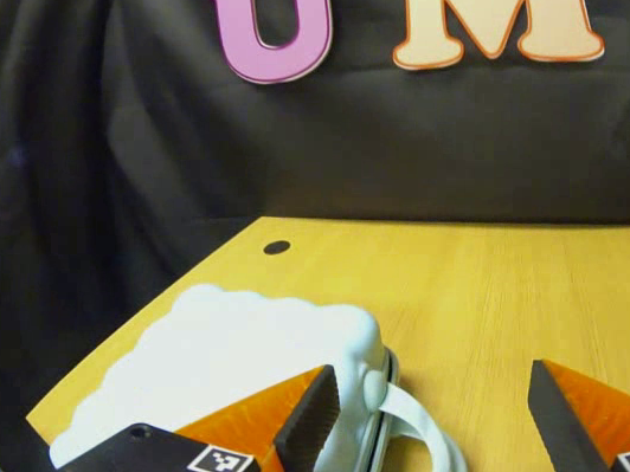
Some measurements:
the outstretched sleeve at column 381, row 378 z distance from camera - not in this picture
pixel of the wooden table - column 592, row 302
